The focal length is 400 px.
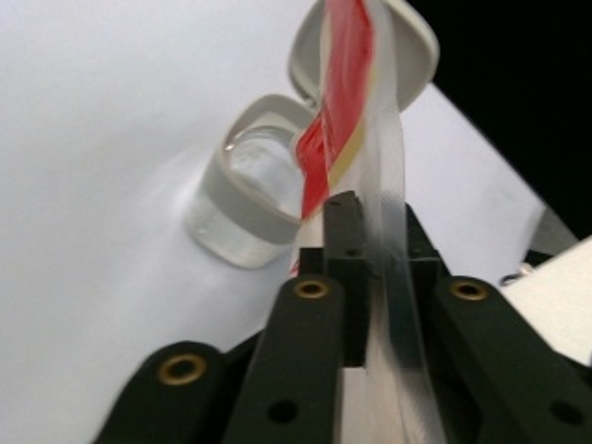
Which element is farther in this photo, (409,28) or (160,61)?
(160,61)

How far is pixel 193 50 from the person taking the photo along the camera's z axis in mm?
354

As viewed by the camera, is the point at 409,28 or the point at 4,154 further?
the point at 4,154

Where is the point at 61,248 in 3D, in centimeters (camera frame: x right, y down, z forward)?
(-14.6, 1.7, 26.1)

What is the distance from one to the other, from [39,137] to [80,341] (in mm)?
138

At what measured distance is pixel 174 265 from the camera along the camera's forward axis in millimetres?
285

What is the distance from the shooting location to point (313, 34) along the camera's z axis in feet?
0.73

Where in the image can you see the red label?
(339, 102)

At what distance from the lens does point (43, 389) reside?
23.3cm

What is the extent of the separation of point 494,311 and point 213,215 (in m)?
0.20

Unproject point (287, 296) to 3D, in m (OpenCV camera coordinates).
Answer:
(-0.001, 0.014, 0.074)

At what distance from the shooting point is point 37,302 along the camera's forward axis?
0.808 ft

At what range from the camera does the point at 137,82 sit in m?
0.32

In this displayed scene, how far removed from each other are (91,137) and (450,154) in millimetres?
353

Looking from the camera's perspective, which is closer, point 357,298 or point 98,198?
point 357,298

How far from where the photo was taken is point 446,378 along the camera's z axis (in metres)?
0.07

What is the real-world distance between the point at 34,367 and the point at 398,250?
0.24 m

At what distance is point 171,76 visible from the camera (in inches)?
13.26
